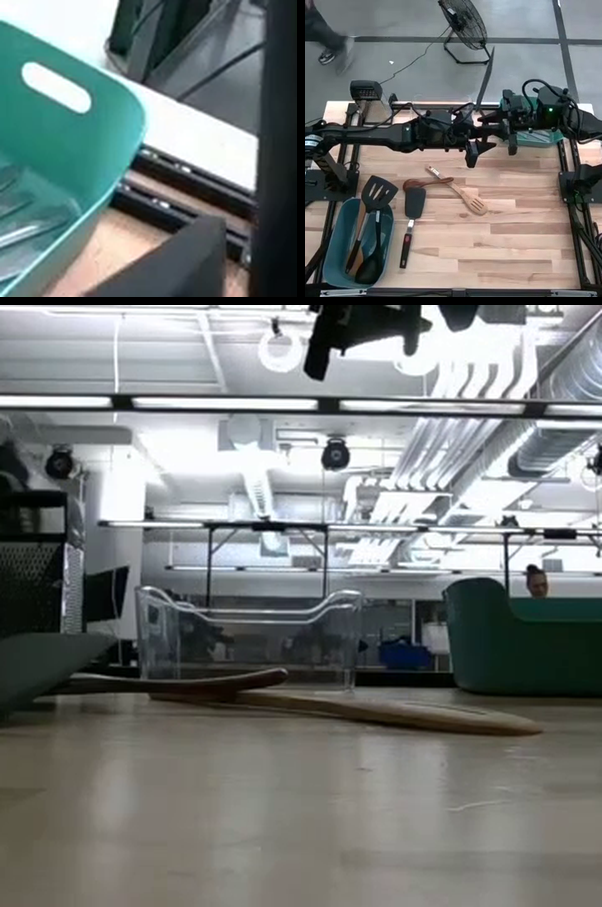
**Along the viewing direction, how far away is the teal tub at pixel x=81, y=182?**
The teal tub at pixel x=81, y=182 sits about 55.4 centimeters away.

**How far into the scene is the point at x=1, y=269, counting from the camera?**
Around 49.9 centimeters.

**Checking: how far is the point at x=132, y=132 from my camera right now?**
Roughly 50.5 centimeters.

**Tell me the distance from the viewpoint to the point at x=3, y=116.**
57.7 centimeters, roughly.

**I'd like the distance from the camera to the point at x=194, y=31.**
I'd say 260.8 centimeters.

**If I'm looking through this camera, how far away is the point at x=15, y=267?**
50.3 centimeters from the camera.

